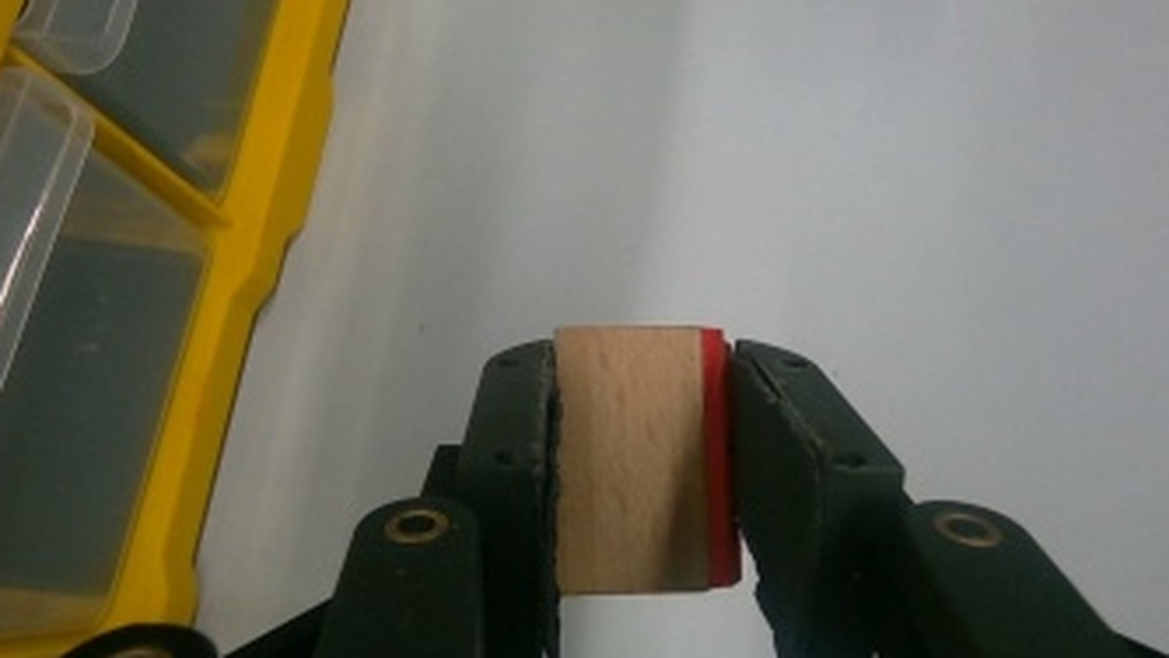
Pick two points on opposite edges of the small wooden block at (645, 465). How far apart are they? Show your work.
Real size: about 2.9 cm
Edges: (645, 330), (645, 589)
Apparent size = 589 - 330 = 259 px
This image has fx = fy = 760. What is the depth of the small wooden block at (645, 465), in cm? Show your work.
Distance from the camera = focal length * real size / apparent size = 760 * 2.9 / 259 = 8.5 cm
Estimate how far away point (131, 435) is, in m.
0.206
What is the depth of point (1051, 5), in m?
0.247
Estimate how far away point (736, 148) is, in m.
0.247
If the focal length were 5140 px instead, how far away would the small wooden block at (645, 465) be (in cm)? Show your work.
Distance from the camera = focal length * real size / apparent size = 5140 * 2.9 / 259 = 57.6 cm
